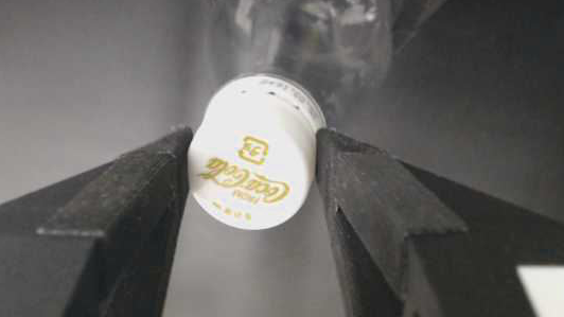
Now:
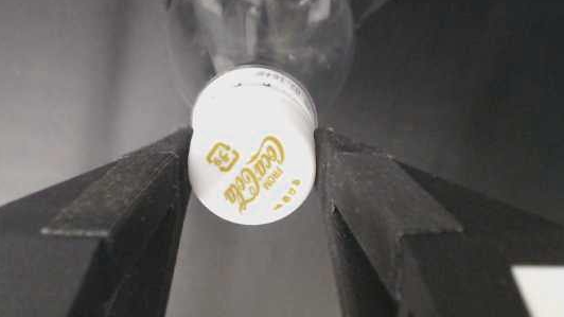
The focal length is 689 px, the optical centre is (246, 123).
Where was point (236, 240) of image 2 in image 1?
[310, 253]
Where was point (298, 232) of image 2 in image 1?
hidden
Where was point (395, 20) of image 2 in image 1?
[467, 23]
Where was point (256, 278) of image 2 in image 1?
[331, 293]
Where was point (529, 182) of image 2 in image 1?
out of view
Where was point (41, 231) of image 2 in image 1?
on the gripper
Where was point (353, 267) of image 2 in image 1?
on the gripper
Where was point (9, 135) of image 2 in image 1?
[87, 148]
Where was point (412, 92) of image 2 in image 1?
[489, 98]
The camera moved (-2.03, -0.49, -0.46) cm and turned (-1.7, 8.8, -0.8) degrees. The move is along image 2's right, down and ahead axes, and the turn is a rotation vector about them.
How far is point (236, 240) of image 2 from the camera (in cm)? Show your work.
Match in image 1: (310, 253)
Lens distortion: small
Corrected for the turn = (310, 253) rotated by (1.7, -8.8, 0.8) degrees = (202, 232)
Parallax in x = 202 - 236 = -34 px
Pixels from centre = 202 - 246 = -44 px
Depth = (focal length * move right - pixels from centre * move ahead) / parallax = (689 * (-2.03) - (-44) * (-0.46)) / (-34) = (-1398.67 - 20.24) / (-34) = -1418.91 / (-34) = 41.7 cm
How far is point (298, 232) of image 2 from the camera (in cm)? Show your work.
Match in image 1: hidden, so can't triangulate
Depth by eye ~ 40.3 cm
